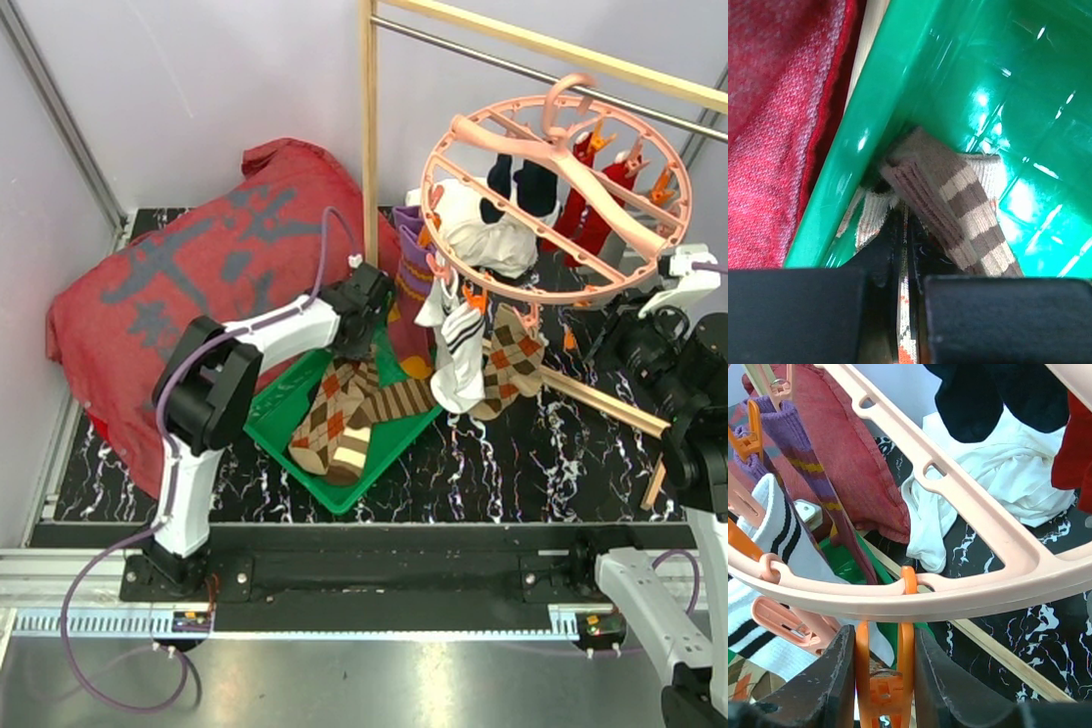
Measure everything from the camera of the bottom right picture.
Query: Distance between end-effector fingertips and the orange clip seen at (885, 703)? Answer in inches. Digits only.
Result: 1
